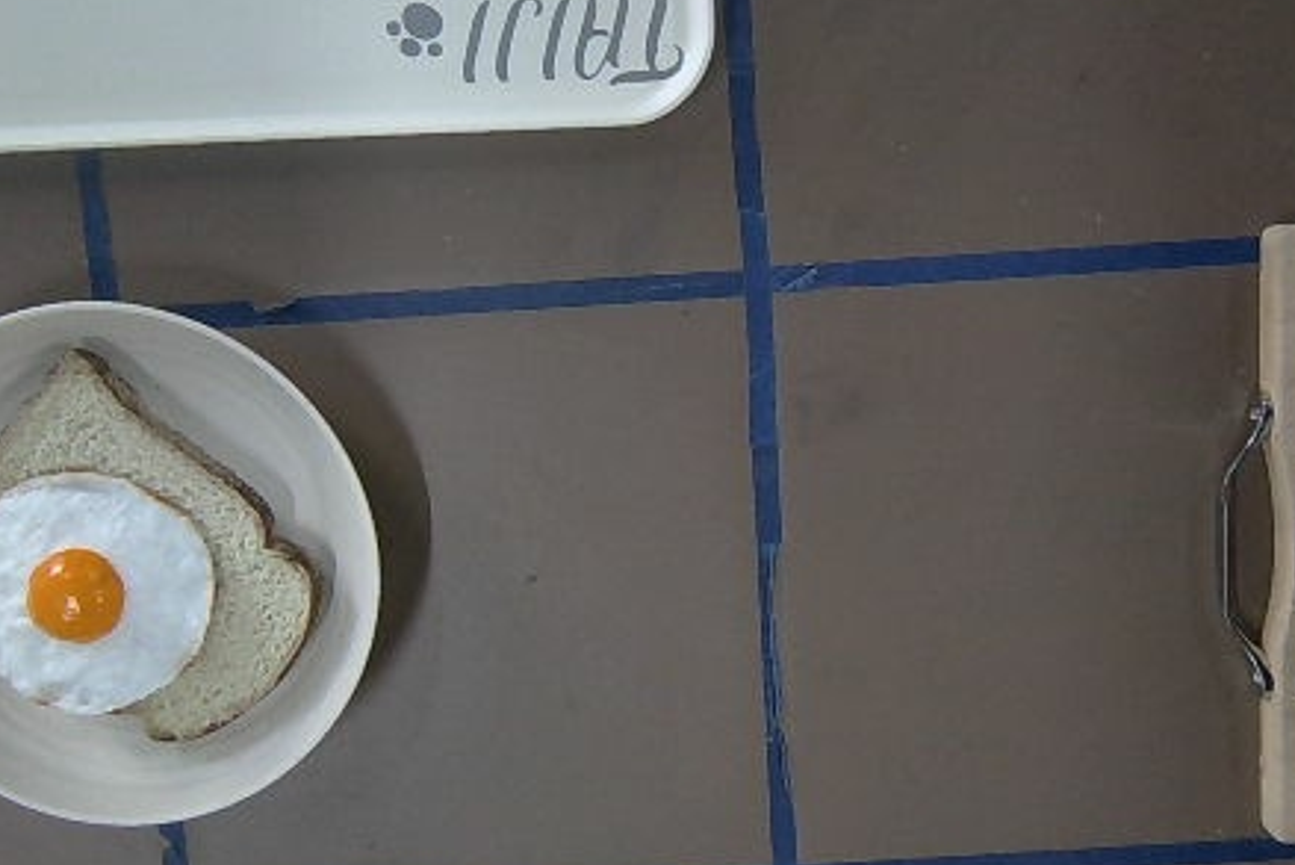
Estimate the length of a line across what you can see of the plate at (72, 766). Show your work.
Actual size ≈ 19.7 cm
Opposite edges: (110, 305), (110, 822)
Apparent size = 822 − 305 = 517 px
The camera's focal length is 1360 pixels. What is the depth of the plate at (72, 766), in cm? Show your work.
Distance from the camera = focal length × actual size ÷ apparent size = 1360 × 19.7 ÷ 517 = 51.8 cm
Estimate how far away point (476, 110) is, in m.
0.500
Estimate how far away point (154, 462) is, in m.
0.502
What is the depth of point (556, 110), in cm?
49.8
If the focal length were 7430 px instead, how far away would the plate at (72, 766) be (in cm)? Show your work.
Distance from the camera = focal length × actual size ÷ apparent size = 7430 × 19.7 ÷ 517 = 283.1 cm
